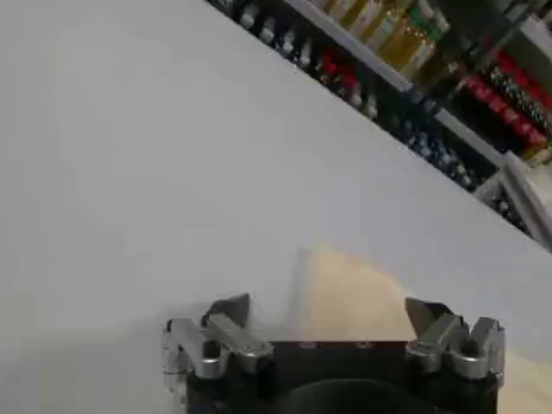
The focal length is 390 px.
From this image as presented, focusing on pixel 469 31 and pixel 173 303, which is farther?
pixel 469 31

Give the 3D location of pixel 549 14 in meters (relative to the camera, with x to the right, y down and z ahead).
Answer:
(0.848, -0.597, 1.148)

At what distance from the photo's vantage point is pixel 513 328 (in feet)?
1.335

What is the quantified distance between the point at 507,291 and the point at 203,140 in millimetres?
406

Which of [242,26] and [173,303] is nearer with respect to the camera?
[173,303]

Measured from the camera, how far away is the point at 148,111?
0.955 ft

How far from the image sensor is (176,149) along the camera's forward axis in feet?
0.924

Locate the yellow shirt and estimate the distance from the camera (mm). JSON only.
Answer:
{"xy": [357, 298], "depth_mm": 288}

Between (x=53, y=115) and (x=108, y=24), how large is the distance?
13.8 centimetres

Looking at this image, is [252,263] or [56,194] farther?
[252,263]

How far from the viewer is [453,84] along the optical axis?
45.62 inches

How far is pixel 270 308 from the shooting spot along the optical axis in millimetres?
236

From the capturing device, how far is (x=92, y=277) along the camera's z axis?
0.189 m

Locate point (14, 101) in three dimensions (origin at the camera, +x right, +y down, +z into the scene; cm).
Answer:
(-14.6, -5.9, 22.9)

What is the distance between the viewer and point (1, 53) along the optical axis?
0.811 feet

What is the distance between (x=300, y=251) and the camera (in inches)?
11.31

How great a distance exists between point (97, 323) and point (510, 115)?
1.491m

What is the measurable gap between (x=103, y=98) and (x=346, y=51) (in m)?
1.258
